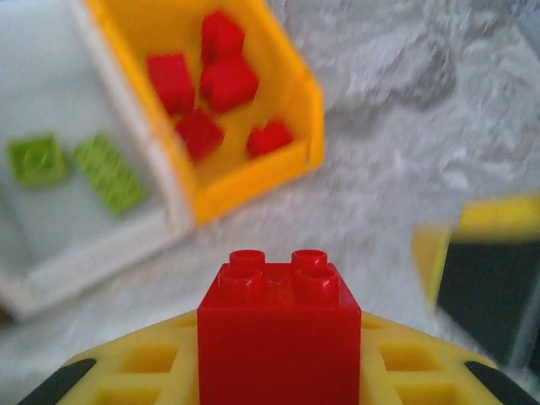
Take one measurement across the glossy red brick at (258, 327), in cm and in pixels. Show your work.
True size ≈ 3.1 cm
Endpoints: (197, 327), (359, 327)
Size in the image = 359 − 197 = 162 px
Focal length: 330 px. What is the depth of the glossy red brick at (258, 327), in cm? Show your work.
Distance = focal length × true size / size in the image = 330 × 3.1 / 162 = 6.3 cm
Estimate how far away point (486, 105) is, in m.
0.390
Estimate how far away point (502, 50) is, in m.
0.422
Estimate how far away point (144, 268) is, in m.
0.258
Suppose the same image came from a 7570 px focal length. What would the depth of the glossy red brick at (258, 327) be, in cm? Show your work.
Distance = focal length × true size / size in the image = 7570 × 3.1 / 162 = 144.9 cm
